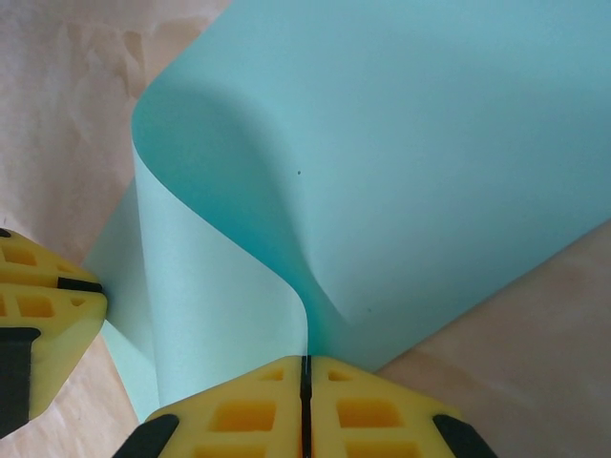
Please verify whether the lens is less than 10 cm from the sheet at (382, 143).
yes
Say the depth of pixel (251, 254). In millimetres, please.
101
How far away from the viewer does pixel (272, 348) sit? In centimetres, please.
10.0
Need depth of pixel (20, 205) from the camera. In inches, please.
6.9
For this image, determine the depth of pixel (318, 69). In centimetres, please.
8.9
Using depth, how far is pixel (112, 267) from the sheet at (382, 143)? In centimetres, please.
11.3
